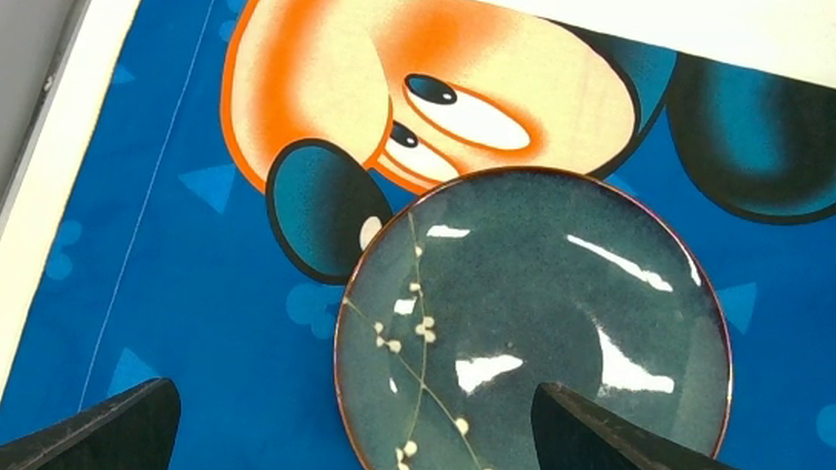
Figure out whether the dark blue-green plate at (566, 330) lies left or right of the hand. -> right
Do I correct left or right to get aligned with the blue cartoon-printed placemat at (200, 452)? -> left
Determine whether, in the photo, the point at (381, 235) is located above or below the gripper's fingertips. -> above
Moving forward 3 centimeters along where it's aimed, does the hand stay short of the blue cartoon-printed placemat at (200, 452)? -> yes
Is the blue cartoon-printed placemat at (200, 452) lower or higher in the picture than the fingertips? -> lower
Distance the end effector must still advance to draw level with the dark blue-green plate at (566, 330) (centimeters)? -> 13.1 centimeters
